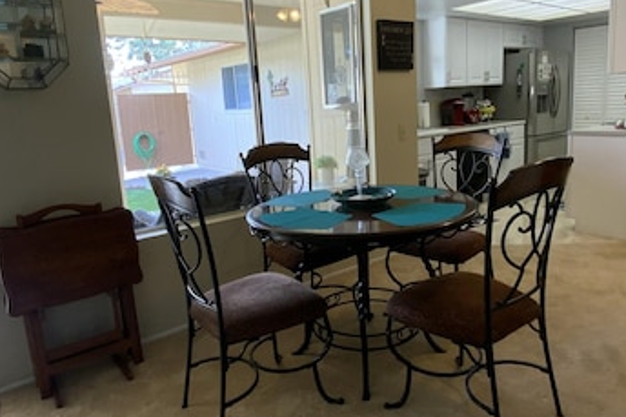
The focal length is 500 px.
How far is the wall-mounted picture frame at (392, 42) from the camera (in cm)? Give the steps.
Edges: (395, 20), (395, 72)
Physical span ≈ 39.0 cm
Apparent span = 72 - 20 = 52 px
Depth = focal length * physical span / apparent span = 500 * 39.0 / 52 = 375.0 cm
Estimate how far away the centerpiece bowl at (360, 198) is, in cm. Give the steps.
Edges: (333, 197), (392, 199)
Physical span ≈ 27.1 cm
Apparent span = sqrt((392 - 333)^2 + (199 - 197)^2) = 59 px
Depth = focal length * physical span / apparent span = 500 * 27.1 / 59 = 229.7 cm
